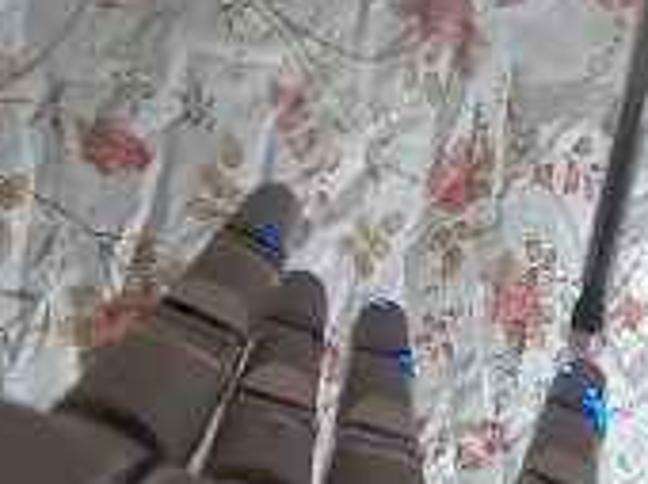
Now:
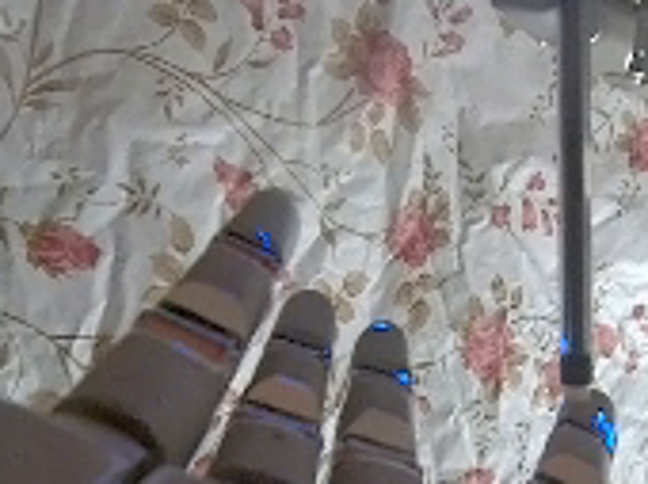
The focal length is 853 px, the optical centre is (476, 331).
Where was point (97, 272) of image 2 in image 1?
[145, 176]
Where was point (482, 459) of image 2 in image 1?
[499, 413]
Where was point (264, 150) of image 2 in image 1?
[319, 77]
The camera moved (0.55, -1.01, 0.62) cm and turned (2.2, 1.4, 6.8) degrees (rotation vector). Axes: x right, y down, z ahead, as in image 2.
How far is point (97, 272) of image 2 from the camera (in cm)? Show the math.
In image 1: (145, 176)
Lens distortion: small, but non-square pixels can throw off triangulation
Depth by eye: about 57.0 cm
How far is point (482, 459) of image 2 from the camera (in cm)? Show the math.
In image 1: (499, 413)
Lens distortion: small, but non-square pixels can throw off triangulation
Depth by eye: about 76.3 cm
